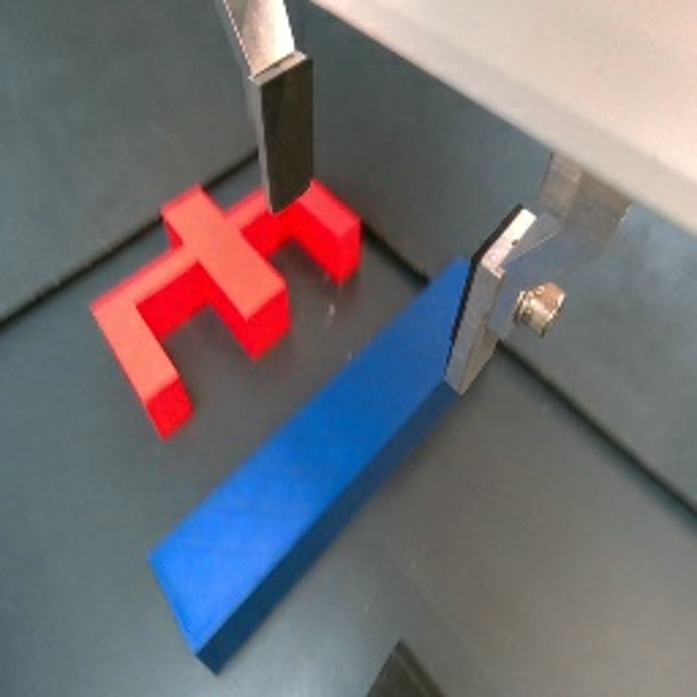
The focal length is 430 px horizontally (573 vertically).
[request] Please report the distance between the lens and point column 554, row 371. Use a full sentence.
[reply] The distance between the lens and point column 554, row 371 is 9.7 in.
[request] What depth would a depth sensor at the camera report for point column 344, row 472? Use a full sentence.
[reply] Relative to the camera, point column 344, row 472 sits at a depth of 7.5 in.
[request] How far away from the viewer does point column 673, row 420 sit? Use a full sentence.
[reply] As far as I can tell, point column 673, row 420 is 8.6 in from the camera.
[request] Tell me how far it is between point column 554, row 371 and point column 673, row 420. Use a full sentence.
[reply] Point column 554, row 371 and point column 673, row 420 sit about 2.3 in from each other.
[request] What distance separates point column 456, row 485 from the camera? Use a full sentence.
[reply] The z-distance from the camera to point column 456, row 485 is 8.9 in.
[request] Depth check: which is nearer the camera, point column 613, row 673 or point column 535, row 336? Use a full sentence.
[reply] In the comparison between point column 613, row 673 and point column 535, row 336, the closer to the camera is point column 613, row 673.
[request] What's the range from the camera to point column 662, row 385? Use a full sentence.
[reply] Relative to the camera, point column 662, row 385 sits at a depth of 8.7 in.
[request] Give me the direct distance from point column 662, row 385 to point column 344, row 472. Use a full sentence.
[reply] The real-world distance between point column 662, row 385 and point column 344, row 472 is approximately 6.8 in.
